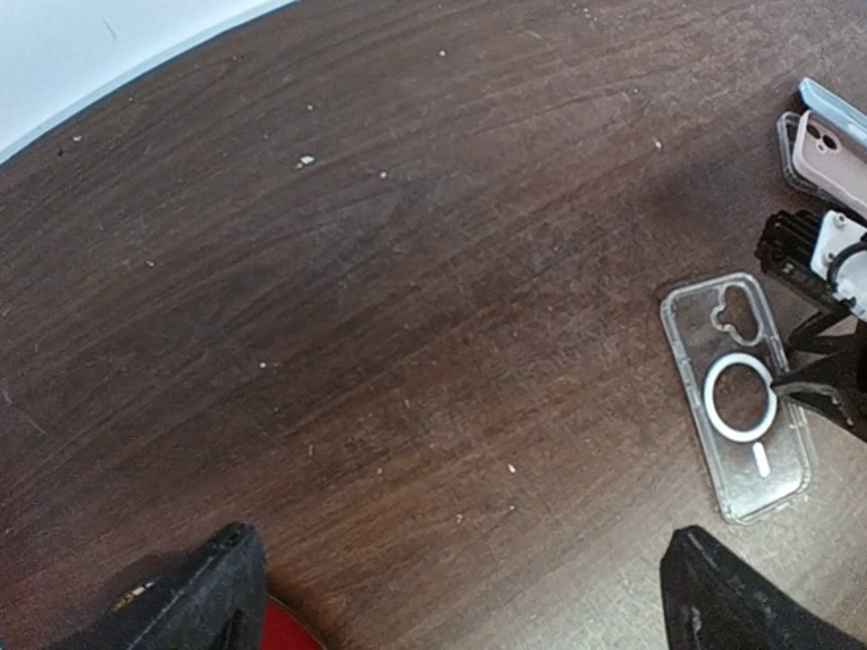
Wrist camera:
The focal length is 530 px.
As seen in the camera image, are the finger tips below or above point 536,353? below
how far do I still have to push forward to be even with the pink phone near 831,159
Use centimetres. roughly 30.7 centimetres
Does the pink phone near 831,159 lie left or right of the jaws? right
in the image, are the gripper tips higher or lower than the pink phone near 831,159 lower
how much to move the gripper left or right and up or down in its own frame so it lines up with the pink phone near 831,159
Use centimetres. right: 30.0 centimetres, up: 3.4 centimetres
